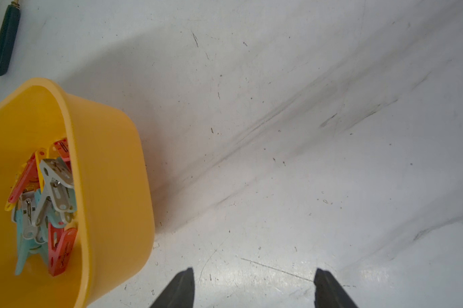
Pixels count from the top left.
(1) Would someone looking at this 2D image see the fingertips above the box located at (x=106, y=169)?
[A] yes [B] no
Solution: [B]
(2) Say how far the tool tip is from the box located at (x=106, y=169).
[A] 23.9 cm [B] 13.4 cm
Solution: [B]
